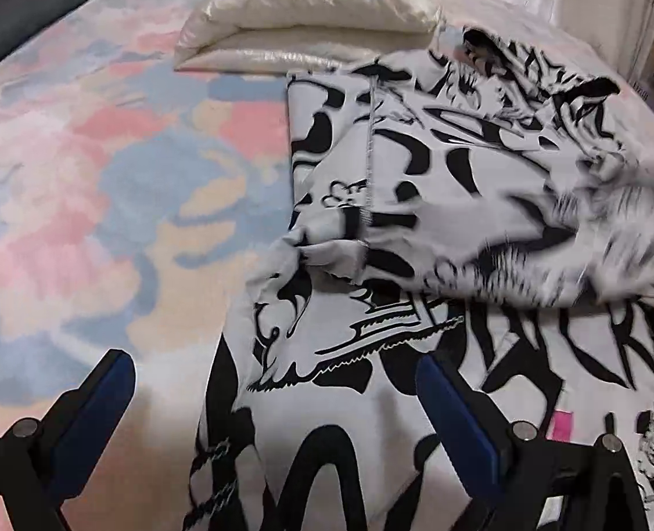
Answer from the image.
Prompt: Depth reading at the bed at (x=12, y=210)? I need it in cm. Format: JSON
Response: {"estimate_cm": 17.4}

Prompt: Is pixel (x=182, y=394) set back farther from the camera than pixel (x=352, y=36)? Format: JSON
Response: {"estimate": false}

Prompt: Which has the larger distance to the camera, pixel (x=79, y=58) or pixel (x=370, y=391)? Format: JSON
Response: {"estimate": "pixel (x=79, y=58)"}

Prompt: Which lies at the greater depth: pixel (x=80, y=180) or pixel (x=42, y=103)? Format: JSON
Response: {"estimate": "pixel (x=42, y=103)"}

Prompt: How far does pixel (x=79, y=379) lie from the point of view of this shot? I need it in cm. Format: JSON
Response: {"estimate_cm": 12.5}

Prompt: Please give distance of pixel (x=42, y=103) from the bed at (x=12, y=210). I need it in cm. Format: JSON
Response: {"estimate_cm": 17.5}

